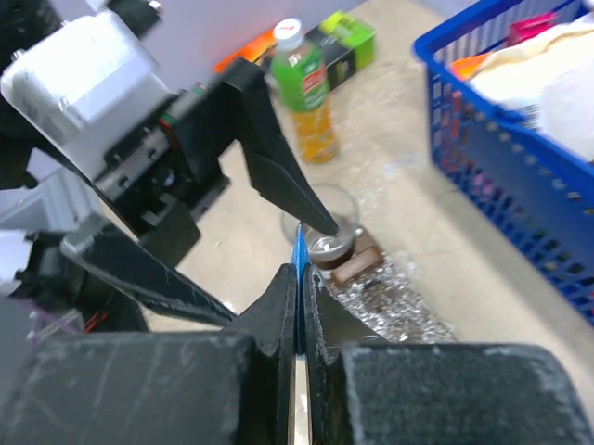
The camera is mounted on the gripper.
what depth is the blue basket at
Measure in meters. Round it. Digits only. 0.35
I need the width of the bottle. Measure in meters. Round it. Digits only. 0.06
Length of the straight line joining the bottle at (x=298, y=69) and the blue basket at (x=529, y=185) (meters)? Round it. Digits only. 0.27
